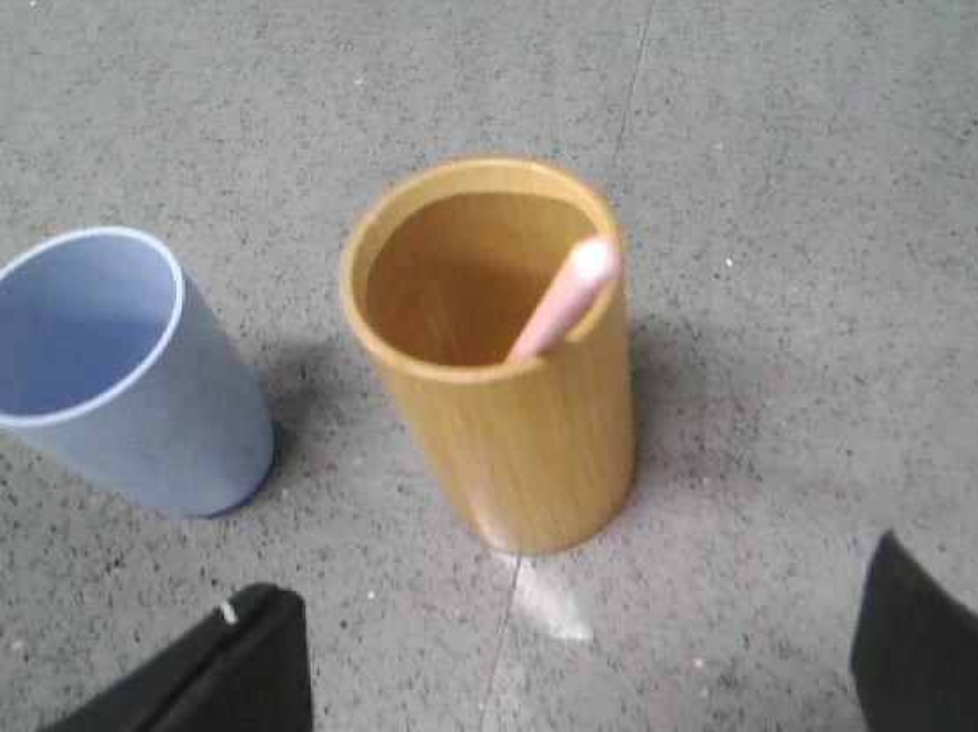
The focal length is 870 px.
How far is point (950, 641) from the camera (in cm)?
9.1
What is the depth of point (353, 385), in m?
0.390
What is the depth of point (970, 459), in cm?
33.9
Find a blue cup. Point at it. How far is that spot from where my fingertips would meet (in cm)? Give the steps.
Where the fingertips would meet: pixel (581, 639), depth: about 11.7 cm
Blue cup: pixel (127, 385), depth: about 26.9 cm
Forward = object depth - fingertip depth = 26.9 - 11.7 = 15.2 cm
Right of the fingertips: about -13.5 cm
Down from the fingertips: about -3.7 cm
Total distance = sqrt(forward^2 + right^2 + down^2) = sqrt(15.2^2 + (-13.5)^2 + (-3.7)^2) = 20.7 cm
